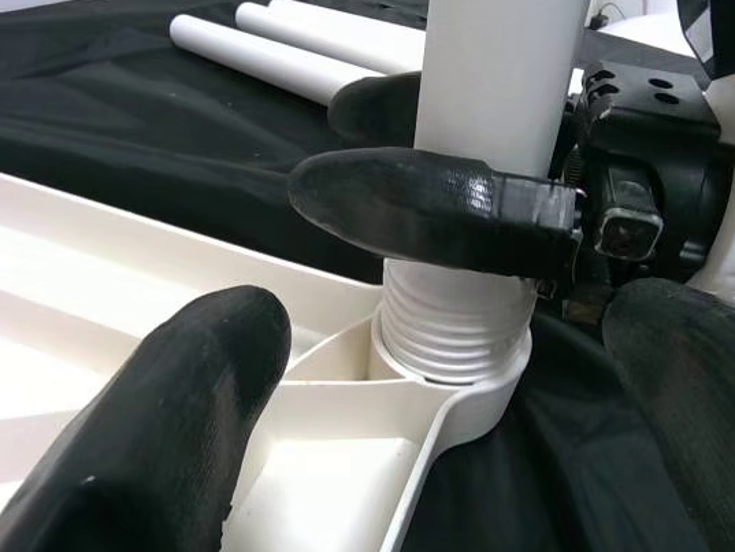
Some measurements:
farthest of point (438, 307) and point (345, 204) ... point (438, 307)
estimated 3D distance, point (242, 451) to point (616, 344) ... 6 cm
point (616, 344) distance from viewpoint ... 9 cm
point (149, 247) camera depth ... 24 cm
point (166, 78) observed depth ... 40 cm
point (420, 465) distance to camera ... 16 cm
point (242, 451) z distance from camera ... 8 cm
